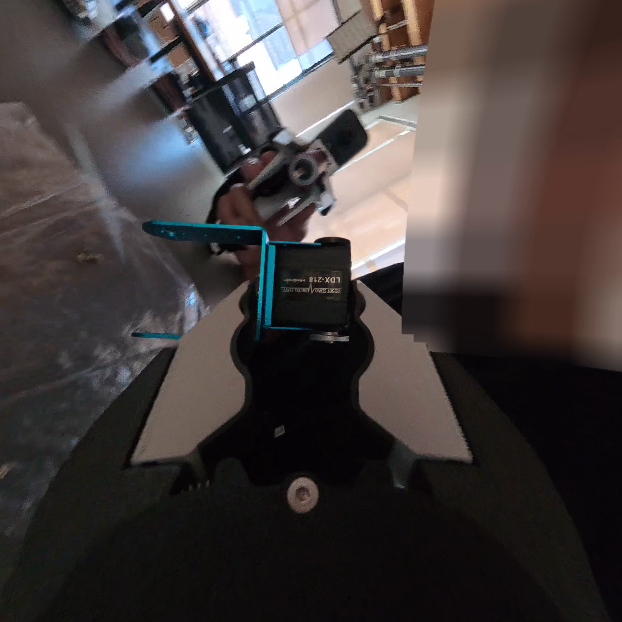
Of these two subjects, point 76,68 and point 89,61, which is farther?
point 89,61

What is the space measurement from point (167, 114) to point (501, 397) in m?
0.580

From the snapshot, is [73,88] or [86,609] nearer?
[86,609]

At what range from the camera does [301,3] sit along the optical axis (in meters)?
4.583

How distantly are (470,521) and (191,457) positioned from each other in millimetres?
54

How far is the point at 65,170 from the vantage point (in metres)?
0.180

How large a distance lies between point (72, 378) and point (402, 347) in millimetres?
140

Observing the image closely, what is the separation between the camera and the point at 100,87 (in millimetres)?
279

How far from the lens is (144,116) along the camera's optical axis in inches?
13.79

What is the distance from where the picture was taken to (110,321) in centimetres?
15.8

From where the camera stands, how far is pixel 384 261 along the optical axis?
2.815m

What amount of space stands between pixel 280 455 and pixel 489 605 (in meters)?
0.267

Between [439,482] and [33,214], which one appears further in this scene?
[33,214]

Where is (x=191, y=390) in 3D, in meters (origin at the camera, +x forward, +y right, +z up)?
(0.076, -0.032, -0.021)

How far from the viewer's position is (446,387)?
0.257 ft

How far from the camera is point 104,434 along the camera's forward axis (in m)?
0.065

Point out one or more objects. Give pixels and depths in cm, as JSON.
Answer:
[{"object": "black servo motor", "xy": [311, 290], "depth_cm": 13.6}, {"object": "blue metal bracket", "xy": [265, 282], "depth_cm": 13.6}]

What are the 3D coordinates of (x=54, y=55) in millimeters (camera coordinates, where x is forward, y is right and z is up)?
(229, -208, 206)
